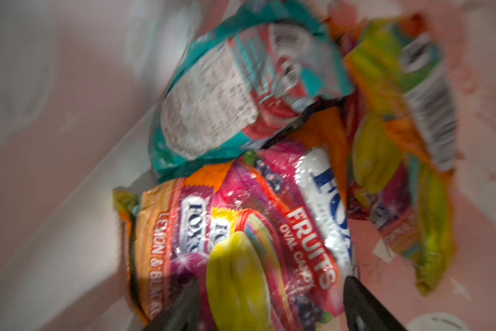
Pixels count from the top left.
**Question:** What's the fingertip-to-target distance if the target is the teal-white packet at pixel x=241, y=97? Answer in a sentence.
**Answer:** I'd put it at 9.1 centimeters.

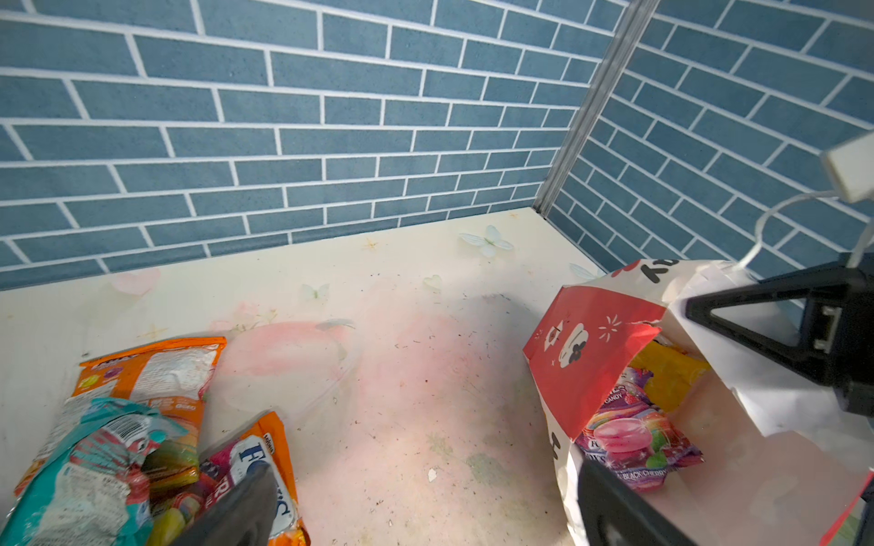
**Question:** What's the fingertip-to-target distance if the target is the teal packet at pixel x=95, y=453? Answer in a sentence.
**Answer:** I'd put it at 26.7 centimeters.

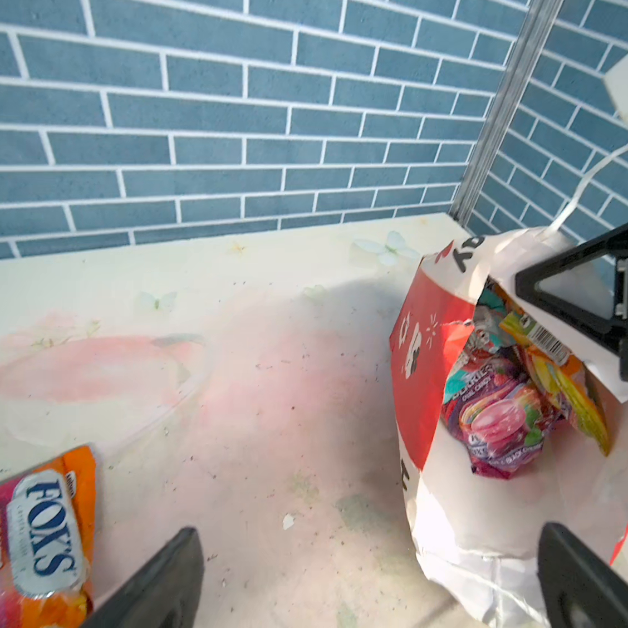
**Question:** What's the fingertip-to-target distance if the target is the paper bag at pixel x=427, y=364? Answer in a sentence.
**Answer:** I'd put it at 15.8 centimeters.

